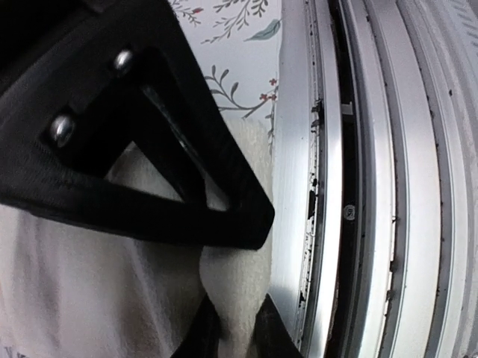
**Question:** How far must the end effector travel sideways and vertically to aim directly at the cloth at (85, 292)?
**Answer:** 3.1 inches left, 0.5 inches down

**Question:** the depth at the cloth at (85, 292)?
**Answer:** 4.2 inches

